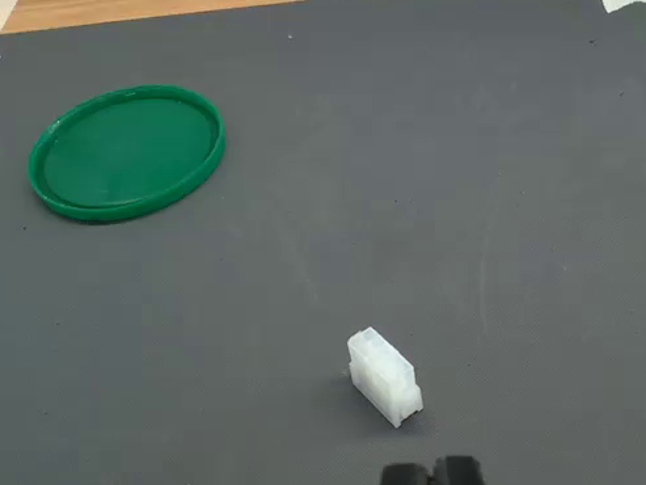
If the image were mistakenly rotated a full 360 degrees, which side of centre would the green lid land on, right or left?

Left

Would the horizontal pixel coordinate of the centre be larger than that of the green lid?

Yes

